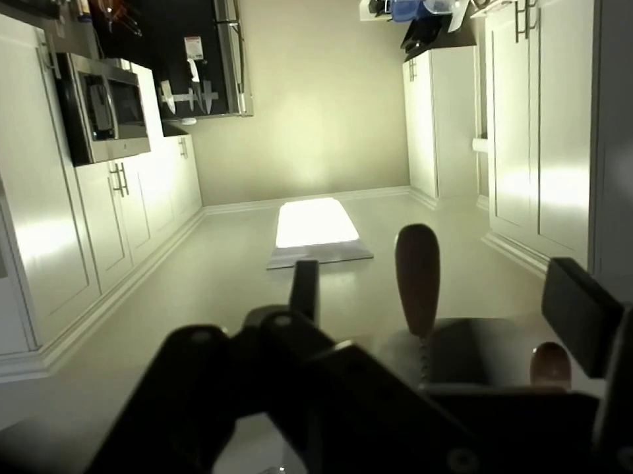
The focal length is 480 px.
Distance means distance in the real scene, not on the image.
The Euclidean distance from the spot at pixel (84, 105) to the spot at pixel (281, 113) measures 226 centimetres.
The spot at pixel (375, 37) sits 411 centimetres from the camera.
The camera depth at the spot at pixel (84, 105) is 195 centimetres.
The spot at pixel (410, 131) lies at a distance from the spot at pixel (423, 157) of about 36 centimetres.
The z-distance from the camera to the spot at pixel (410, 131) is 416 centimetres.
